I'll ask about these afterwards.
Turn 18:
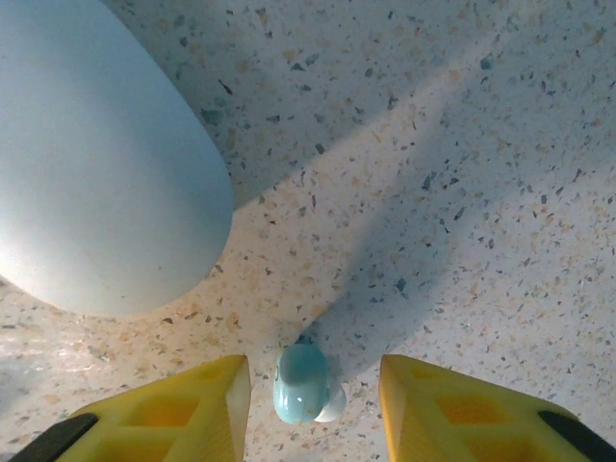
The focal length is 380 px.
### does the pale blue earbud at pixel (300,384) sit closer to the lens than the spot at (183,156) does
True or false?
False.

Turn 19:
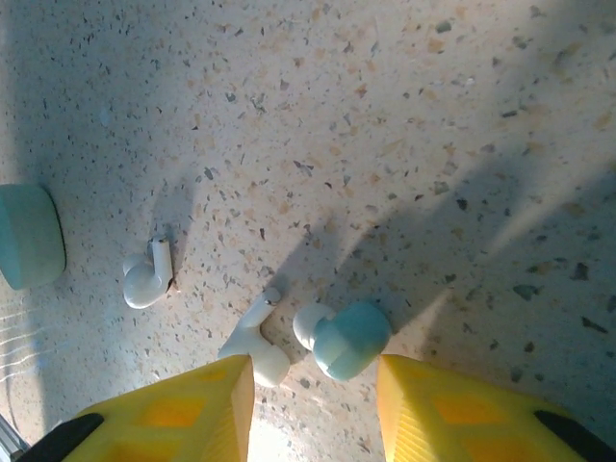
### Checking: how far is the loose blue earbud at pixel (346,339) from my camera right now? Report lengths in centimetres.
Around 8.9 centimetres.

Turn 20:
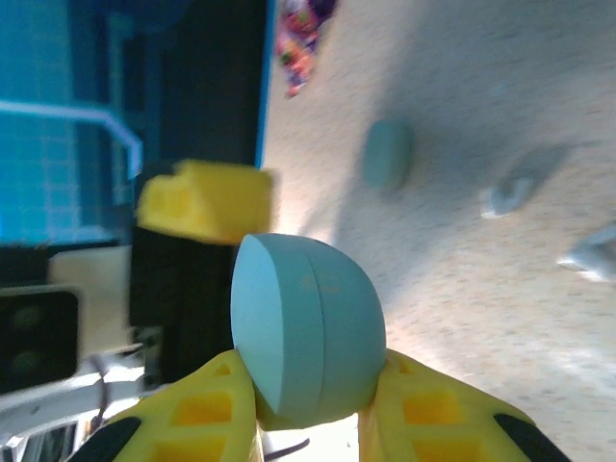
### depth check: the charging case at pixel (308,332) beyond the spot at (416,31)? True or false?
False.

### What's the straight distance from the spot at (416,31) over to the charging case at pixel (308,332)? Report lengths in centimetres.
Around 31.9 centimetres.

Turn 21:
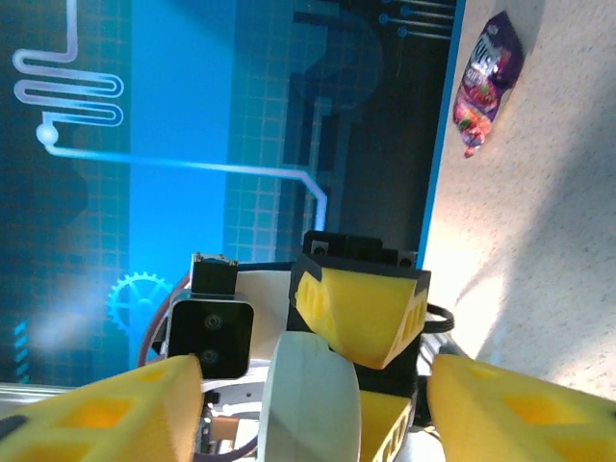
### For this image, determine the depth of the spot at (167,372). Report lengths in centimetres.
Around 7.9 centimetres.

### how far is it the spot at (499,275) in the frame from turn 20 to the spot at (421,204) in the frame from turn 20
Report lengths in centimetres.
Around 8.9 centimetres.

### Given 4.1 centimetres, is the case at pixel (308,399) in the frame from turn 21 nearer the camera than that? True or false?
False.

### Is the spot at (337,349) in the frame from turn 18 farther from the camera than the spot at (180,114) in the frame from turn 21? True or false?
False.

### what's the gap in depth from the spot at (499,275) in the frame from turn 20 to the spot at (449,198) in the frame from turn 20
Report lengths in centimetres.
Around 3.7 centimetres.

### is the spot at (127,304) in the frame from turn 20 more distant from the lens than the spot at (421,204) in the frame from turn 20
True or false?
False.

